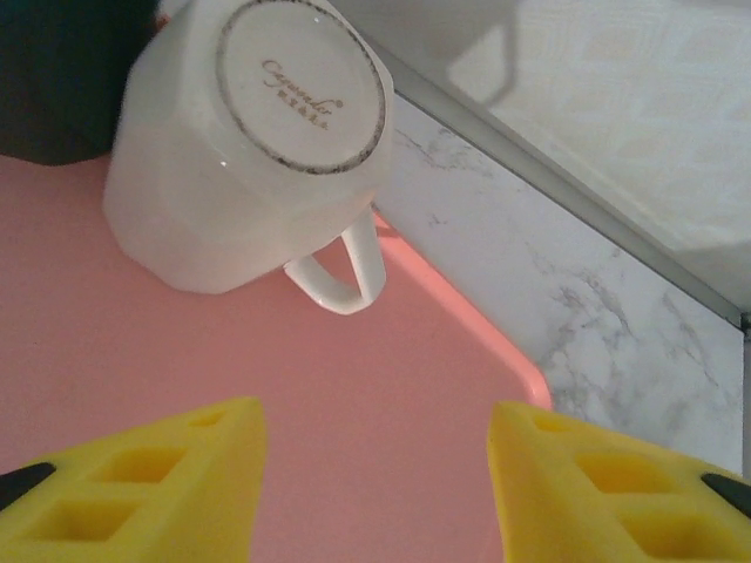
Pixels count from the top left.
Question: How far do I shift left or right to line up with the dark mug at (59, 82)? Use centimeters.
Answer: left by 9.2 cm

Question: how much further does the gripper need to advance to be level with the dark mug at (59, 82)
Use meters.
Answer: 0.071 m

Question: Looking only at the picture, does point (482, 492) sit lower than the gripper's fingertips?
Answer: yes

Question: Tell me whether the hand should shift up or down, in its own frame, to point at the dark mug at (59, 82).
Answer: up

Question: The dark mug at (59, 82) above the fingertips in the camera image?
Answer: yes

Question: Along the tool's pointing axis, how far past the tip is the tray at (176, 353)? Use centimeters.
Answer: 8.4 cm

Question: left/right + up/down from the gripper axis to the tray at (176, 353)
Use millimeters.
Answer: left by 86 mm / down by 50 mm

